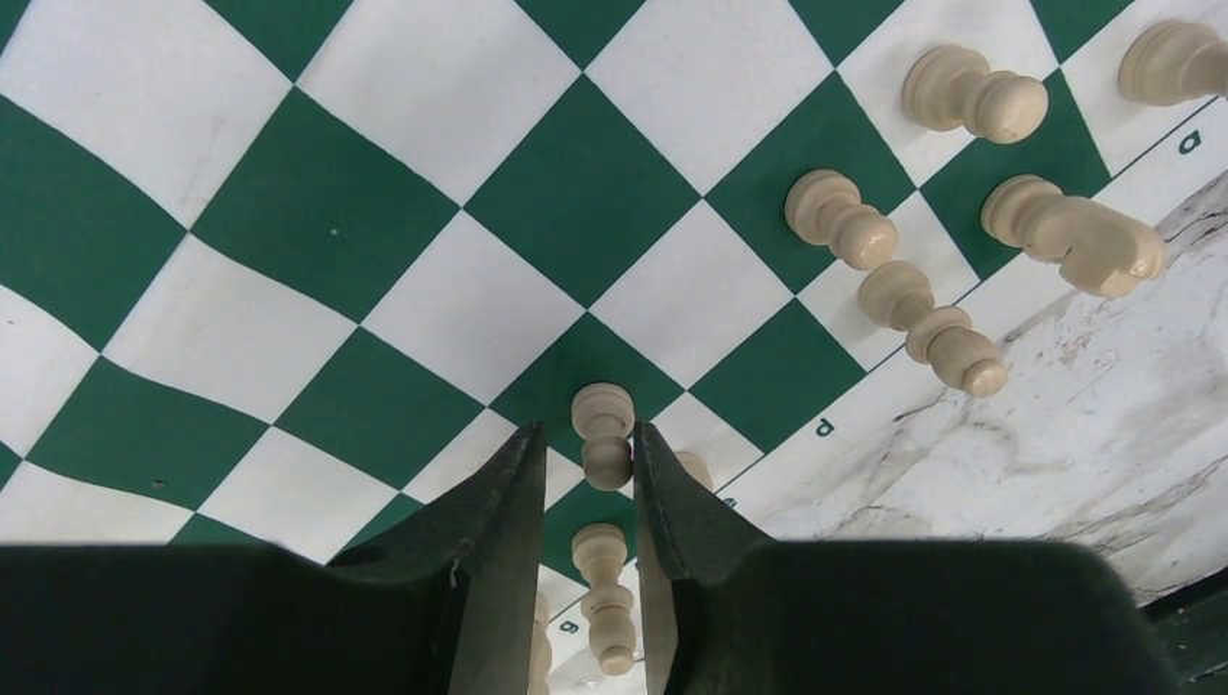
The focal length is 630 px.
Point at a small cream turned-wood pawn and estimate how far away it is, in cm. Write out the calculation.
Location: (957, 94)
Opposite edges: (907, 78), (1046, 113)
Apparent size = sqrt((1046 - 907)^2 + (113 - 78)^2) = 143 px
Actual size: about 2.8 cm
Depth = focal length * actual size / apparent size = 630 * 2.8 / 143 = 12.3 cm
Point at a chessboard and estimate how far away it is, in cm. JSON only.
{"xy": [385, 216], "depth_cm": 12.9}
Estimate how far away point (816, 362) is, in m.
0.169
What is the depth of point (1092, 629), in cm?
3.2
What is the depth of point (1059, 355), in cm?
18.4
